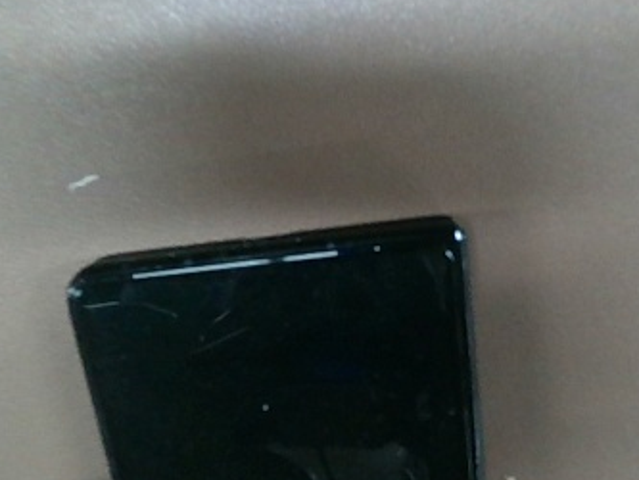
camera range to the spot at pixel (119, 440) = 5 inches
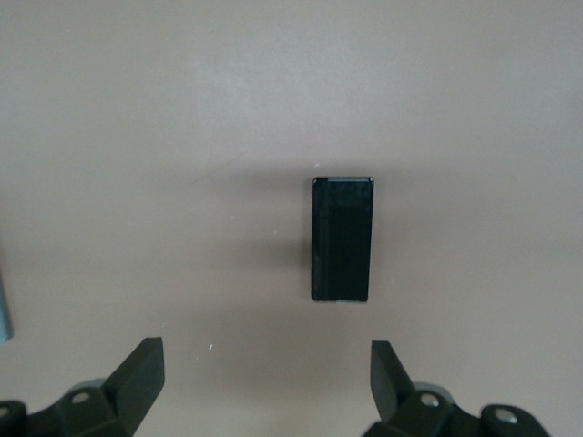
camera range to the spot at pixel (322, 54) = 15 inches
